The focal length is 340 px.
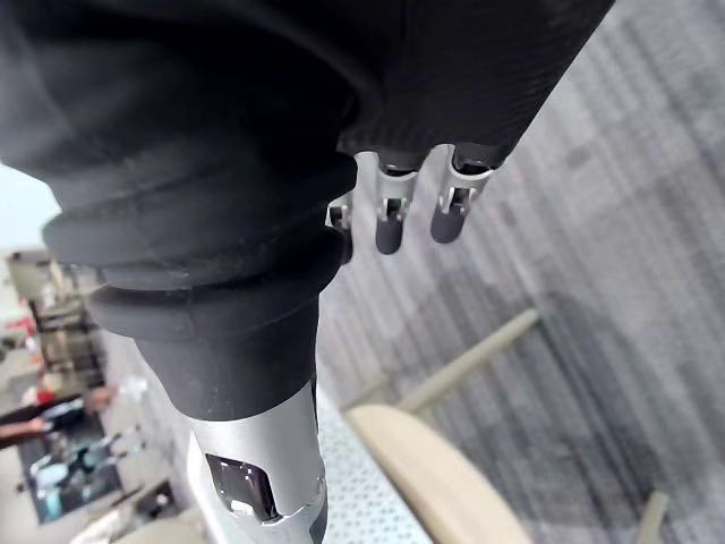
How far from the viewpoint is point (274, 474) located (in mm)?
85

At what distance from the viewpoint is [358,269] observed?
98.0 centimetres

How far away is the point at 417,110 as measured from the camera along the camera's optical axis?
0.079m

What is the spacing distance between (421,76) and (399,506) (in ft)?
1.312

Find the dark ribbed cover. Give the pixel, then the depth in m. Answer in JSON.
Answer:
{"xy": [204, 170], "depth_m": 0.048}

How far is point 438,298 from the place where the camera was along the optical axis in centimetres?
82.0

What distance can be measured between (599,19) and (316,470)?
130 mm

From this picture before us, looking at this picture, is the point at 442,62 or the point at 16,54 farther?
the point at 442,62

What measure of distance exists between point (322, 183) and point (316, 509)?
9.2 cm

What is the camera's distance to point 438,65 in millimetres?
66

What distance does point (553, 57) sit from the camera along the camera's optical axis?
7.3cm

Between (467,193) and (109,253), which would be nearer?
(109,253)

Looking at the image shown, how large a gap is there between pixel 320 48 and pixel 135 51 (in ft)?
0.083

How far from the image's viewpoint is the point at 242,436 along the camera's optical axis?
0.253ft

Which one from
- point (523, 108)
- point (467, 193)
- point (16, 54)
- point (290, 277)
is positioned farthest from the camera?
point (467, 193)

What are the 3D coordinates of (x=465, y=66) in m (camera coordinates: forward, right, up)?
(0.067, 0.022, 0.043)

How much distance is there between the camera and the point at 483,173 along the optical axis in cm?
14.0

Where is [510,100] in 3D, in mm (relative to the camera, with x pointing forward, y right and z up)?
(83, 38, 45)
